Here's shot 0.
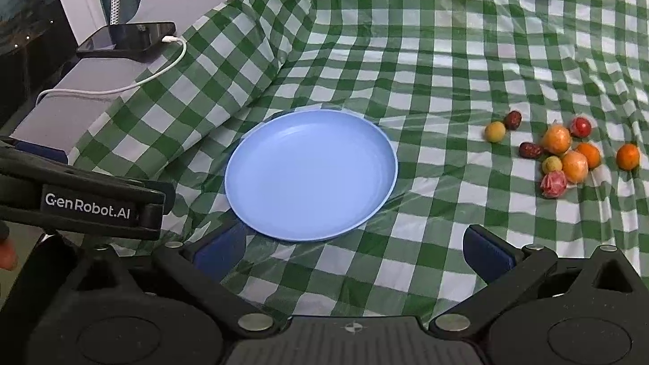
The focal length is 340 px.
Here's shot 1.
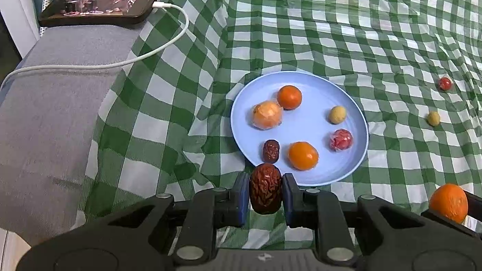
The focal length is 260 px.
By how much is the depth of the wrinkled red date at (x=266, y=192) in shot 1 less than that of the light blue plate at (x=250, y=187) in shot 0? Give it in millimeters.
250 millimeters

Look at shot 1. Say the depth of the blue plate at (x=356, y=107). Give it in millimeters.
~385 millimeters

